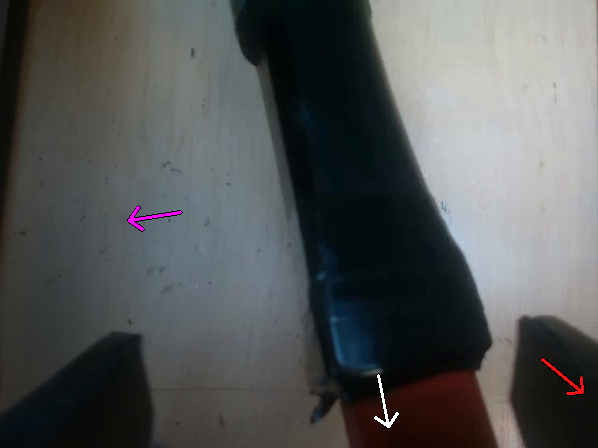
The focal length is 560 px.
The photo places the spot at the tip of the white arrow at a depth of 0.082 m.
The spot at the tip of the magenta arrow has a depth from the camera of 0.247 m.
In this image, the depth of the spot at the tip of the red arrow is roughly 0.088 m.
